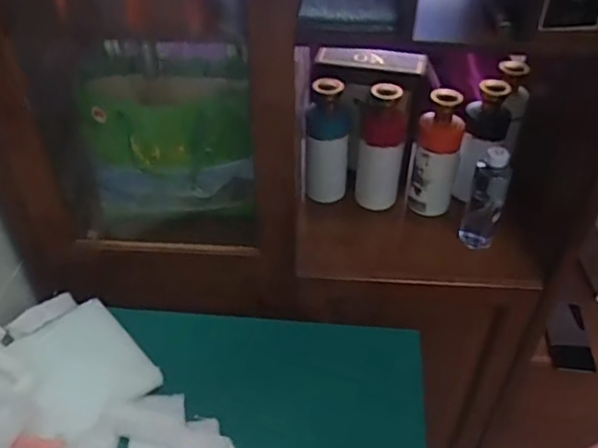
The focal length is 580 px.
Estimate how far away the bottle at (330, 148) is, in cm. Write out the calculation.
Endpoints: (327, 77), (326, 204)
Actual size ≈ 22.4 cm
Size in pixels = √((327 − 326)² + (204 − 77)²) = 127 px
Depth = focal length × actual size / size in pixels = 580 × 22.4 / 127 = 102.3 cm
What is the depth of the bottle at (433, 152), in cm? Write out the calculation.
Endpoints: (450, 88), (422, 216)
Actual size ≈ 22.5 cm
Size in pixels = √((450 − 422)² + (216 − 88)²) = 131 px
Depth = focal length × actual size / size in pixels = 580 × 22.5 / 131 = 99.6 cm
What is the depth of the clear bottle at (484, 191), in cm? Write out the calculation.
Endpoints: (499, 146), (473, 249)
Actual size ≈ 17.6 cm
Size in pixels = √((499 − 473)² + (249 − 146)²) = 106 px
Depth = focal length × actual size / size in pixels = 580 × 17.6 / 106 = 96.3 cm
